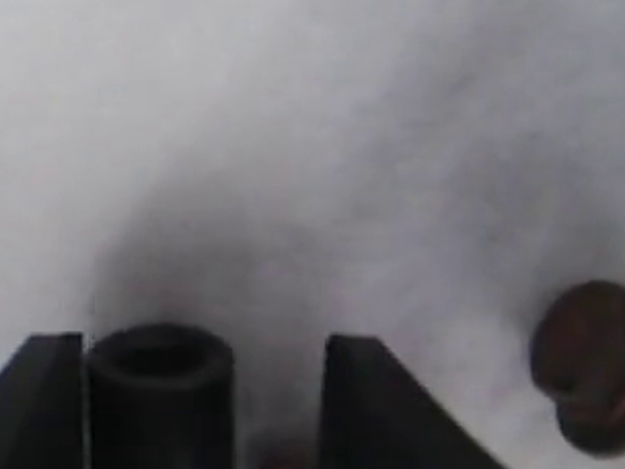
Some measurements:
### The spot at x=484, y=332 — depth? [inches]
5.0 inches

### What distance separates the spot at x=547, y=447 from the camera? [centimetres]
13.1 centimetres

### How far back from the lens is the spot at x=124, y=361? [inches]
4.6 inches

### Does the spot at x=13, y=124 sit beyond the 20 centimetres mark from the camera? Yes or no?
No

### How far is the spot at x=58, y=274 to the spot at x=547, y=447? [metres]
0.063 metres

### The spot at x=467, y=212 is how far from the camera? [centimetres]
12.2 centimetres

